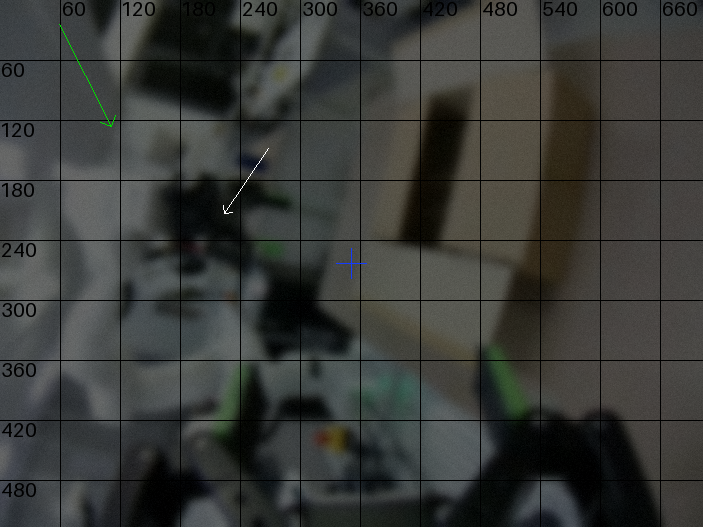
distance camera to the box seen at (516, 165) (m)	0.4
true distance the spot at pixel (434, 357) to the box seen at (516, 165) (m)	0.4
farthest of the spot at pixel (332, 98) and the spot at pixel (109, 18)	spot at pixel (109, 18)
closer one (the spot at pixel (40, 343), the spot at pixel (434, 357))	spot at pixel (434, 357)
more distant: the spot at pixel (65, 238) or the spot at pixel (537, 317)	spot at pixel (65, 238)
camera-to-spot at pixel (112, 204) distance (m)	0.5
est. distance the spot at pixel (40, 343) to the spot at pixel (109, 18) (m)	4.5
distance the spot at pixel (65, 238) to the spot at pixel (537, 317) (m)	5.1
